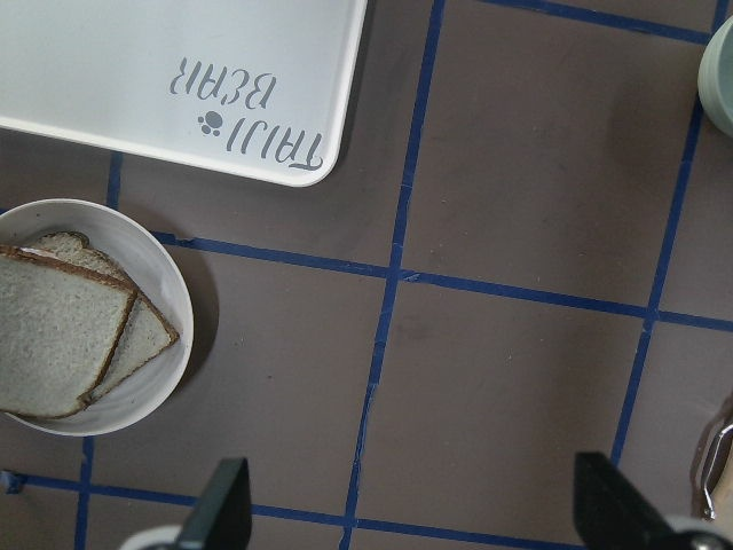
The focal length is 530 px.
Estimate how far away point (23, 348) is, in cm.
44.6
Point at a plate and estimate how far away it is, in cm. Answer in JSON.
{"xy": [120, 237], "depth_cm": 44.1}
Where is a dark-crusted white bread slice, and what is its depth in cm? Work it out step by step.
Position in the image: (64, 312)
Edges: (24, 415), (69, 265)
Apparent size = √((69 - 24)² + (415 - 265)²) = 157 px
Physical size ≈ 13.6 cm
Depth = focal length × physical size / apparent size = 530 × 13.6 / 157 = 45.9 cm
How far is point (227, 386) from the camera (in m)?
0.475
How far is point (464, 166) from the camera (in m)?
0.454
